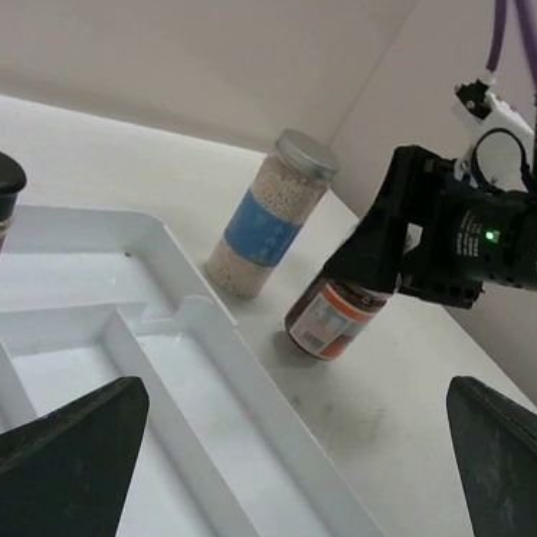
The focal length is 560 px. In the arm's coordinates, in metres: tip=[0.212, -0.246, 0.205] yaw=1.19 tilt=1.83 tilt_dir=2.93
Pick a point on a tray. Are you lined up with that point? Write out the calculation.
Tray: at (352, 510)
Spot straight below the gripper: below the picture
Offset right in the picture ~ 0.129 m
Offset up in the picture ~ 0.127 m
Picture right, in the arm's axes = (cos(yaw), sin(yaw)) = (cos(1.19), sin(1.19)) = (0.372, 0.928)
Picture up, in the arm's axes = (-sin(yaw), cos(yaw)) = (-0.928, 0.372)
Move = offset right * picture right + offset up * picture up = 0.129 * (0.372, 0.928) + 0.127 * (-0.928, 0.372) = (-0.070, 0.167) m
New position = tip + move = (0.212, -0.246) + (-0.070, 0.167) = (0.142, -0.079) m
Length of the move = sqrt((-0.070)**2 + 0.167**2) = 0.181 m
Lined up (within 0.02 m)? 0.181 >= 0.02, so no
